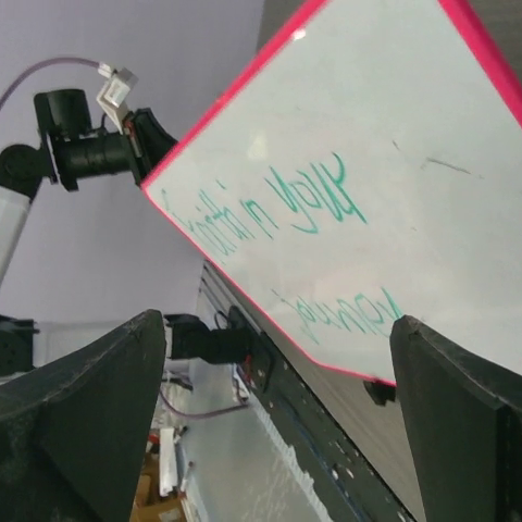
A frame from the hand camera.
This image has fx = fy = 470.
Prompt: By how much, and which way, is the whiteboard at pixel column 371, row 187 off to the side of the gripper?
Response: right 4.7 cm

Prompt: Distance from the jaw tips to the whiteboard at pixel column 371, row 187 along the approach axis?
Response: around 10.6 cm

